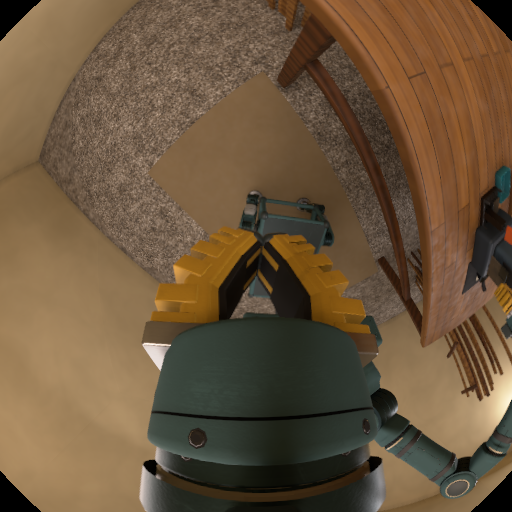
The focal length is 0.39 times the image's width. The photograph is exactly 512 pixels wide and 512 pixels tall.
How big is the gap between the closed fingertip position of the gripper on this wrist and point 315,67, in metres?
0.72

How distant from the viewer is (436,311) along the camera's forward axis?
2.081ft

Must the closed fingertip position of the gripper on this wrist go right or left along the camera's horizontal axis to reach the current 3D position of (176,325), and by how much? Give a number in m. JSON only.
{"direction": "left", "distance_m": 0.027}

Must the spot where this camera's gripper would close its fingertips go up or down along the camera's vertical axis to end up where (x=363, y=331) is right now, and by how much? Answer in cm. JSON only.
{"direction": "down", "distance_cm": 2.5}

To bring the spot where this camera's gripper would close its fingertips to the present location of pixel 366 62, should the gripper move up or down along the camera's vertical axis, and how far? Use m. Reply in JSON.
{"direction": "up", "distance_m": 0.342}

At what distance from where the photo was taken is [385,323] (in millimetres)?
2149

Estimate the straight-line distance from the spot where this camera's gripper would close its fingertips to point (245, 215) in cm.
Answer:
83.0

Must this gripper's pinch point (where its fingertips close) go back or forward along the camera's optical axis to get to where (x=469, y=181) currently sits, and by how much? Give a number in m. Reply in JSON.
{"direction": "forward", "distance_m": 0.173}

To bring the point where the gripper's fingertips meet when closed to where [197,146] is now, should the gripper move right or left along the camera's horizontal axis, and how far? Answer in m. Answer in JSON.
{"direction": "left", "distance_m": 0.346}

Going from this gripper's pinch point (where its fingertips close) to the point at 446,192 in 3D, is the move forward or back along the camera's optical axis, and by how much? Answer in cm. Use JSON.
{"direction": "forward", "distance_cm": 20.4}

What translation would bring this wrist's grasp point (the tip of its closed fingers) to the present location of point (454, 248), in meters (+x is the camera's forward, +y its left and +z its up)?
(0.306, -0.639, 0.027)

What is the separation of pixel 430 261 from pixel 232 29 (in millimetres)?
1427

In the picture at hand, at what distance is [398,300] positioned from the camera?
1.92 m

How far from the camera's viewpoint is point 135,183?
114.4 centimetres

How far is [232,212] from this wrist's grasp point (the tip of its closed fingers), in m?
1.23

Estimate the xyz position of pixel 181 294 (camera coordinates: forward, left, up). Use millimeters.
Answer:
(68, 27, -14)

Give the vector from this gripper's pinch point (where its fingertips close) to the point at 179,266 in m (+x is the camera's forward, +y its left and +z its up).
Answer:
(-0.038, 0.034, -0.001)

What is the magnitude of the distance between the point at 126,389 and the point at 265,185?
1.62m

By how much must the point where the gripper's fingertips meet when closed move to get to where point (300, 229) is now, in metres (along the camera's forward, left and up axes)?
(0.694, -0.182, 0.113)

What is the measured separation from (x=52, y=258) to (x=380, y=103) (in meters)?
1.79
